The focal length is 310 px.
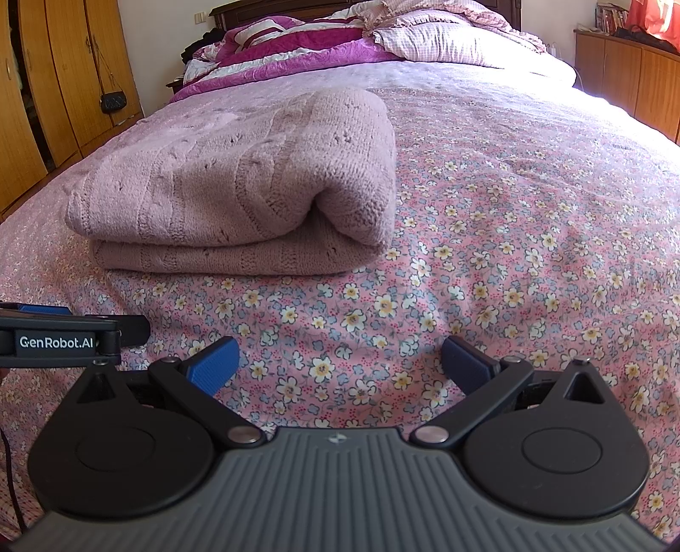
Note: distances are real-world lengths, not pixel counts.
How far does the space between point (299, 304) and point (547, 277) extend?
6.00 inches

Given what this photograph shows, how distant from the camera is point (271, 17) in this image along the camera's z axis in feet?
4.875

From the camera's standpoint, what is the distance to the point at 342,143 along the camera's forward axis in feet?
0.559

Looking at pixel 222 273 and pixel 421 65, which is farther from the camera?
pixel 421 65

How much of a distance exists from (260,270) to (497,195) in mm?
189

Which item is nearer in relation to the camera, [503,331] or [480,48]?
[503,331]

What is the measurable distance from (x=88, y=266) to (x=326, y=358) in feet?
0.758

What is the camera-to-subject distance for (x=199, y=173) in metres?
0.180

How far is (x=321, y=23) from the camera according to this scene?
1.452 m

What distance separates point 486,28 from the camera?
102.1 cm

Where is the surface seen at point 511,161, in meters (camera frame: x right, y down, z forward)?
(0.178, -0.108, 0.281)

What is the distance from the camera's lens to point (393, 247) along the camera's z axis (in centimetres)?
19.9

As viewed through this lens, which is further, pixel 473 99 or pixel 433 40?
pixel 433 40

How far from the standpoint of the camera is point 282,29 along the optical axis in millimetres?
1497

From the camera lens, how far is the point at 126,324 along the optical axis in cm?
15.1

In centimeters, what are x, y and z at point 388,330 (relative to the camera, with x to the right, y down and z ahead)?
(2.6, 3.4, 16.3)

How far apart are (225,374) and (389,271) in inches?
4.40

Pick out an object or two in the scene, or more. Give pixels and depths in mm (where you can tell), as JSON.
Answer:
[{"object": "sweater", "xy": [238, 187], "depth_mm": 170}, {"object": "bedspread", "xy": [510, 238], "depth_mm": 191}, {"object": "small black bag", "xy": [113, 102], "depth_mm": 1805}, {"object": "wooden cabinet", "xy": [629, 77]}]
